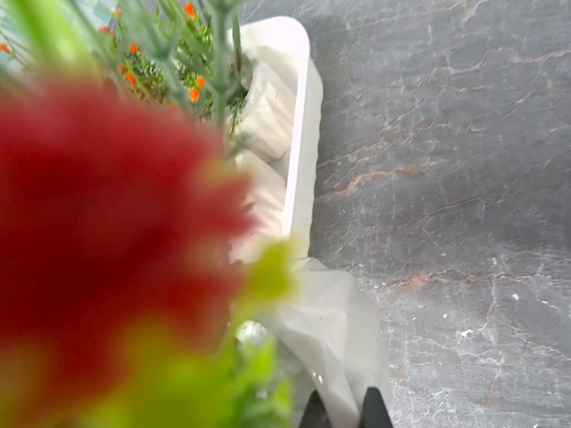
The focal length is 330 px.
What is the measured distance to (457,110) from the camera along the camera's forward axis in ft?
0.961

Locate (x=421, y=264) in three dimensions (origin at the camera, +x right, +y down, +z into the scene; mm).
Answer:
(122, 42, 271)

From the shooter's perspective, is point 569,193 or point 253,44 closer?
point 569,193

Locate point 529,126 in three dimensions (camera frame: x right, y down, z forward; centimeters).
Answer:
(21.3, -7.2, 25.3)

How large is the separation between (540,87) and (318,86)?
21.1cm

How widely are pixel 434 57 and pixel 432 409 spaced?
1.019 ft

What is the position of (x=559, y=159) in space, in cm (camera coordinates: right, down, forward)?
(22.6, -4.3, 23.3)

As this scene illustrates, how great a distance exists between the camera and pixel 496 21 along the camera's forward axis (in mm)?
295

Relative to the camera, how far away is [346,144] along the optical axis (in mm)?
348

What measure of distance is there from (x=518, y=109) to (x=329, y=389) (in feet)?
0.977

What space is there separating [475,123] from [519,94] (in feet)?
0.142

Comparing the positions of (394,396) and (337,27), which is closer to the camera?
(394,396)

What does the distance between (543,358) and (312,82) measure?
0.298 m

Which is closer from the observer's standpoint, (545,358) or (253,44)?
(545,358)

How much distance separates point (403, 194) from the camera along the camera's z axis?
29.8 centimetres

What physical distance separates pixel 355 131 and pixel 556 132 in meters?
0.185

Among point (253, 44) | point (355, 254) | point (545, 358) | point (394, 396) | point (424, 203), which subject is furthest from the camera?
point (253, 44)

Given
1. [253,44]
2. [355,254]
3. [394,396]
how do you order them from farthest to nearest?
1. [253,44]
2. [355,254]
3. [394,396]

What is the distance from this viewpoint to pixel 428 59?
323mm

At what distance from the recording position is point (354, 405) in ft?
0.259

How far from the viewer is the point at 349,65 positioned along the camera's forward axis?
0.376 meters

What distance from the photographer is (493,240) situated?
24.4 centimetres

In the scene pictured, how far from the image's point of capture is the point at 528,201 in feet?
0.780
